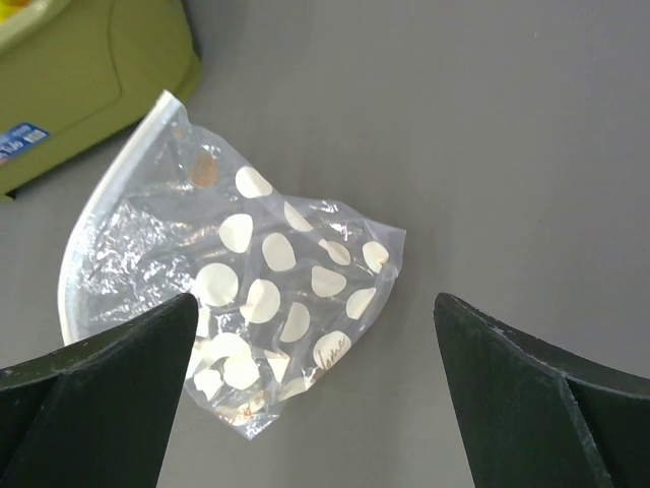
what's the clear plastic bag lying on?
It's lying on a plain grey surface.
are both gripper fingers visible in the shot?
Yes, one shows at the lower left and one at the lower right.
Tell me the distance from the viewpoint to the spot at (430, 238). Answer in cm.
roughly 32.8 centimetres
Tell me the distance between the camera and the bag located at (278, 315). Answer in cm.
roughly 27.4 centimetres
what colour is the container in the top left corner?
Olive green
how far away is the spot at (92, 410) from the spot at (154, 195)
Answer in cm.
roughly 22.6 centimetres
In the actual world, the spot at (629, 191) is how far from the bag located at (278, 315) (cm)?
roughly 27.4 centimetres
